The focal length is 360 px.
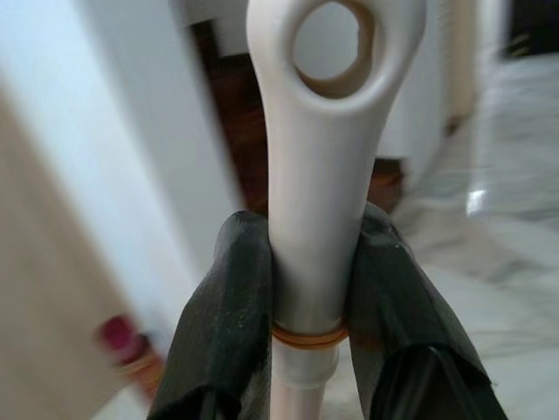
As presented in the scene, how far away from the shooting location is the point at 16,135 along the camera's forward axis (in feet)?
2.59

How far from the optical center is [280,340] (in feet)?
0.29

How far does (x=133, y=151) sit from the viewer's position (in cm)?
58.5

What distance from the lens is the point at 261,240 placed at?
0.255 ft

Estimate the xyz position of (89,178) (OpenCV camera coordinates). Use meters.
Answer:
(-0.420, -0.064, 0.780)

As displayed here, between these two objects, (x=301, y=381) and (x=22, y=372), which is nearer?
(x=301, y=381)

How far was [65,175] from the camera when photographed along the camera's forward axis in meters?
0.84

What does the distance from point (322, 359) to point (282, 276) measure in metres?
0.03

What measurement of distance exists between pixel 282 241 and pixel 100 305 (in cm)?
102.5

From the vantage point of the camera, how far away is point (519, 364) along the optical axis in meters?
0.84

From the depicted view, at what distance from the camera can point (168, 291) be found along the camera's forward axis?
32.24 inches

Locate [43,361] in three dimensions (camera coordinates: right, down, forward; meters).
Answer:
(-0.572, 0.369, 0.858)

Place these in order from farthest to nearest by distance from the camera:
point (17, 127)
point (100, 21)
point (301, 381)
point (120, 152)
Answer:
point (17, 127), point (120, 152), point (100, 21), point (301, 381)

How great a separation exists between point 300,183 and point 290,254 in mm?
17

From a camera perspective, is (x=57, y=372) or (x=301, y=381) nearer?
(x=301, y=381)

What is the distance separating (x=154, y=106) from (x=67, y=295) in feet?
2.04

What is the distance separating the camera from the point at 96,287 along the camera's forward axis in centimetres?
92.7

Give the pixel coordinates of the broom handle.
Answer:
(325, 175)
